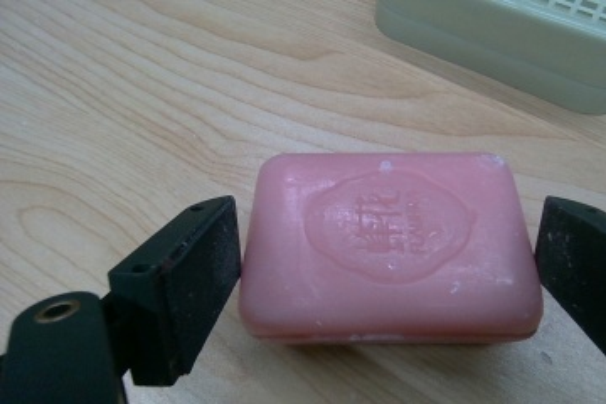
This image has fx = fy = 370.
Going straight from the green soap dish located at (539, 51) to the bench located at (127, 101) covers 17.3 centimetres.
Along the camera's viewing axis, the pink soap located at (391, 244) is 8.2 centimetres out.
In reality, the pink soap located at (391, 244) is 6.5 centimetres wide.
